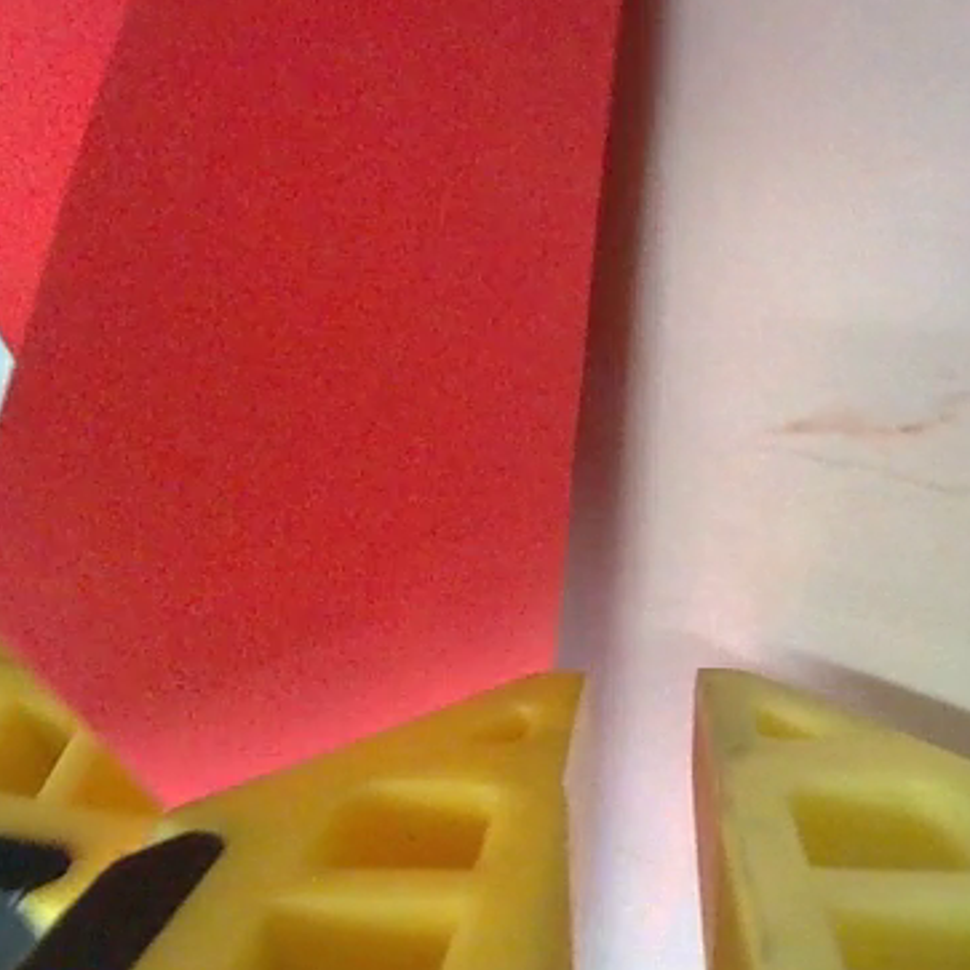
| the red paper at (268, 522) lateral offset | 4 cm to the left |
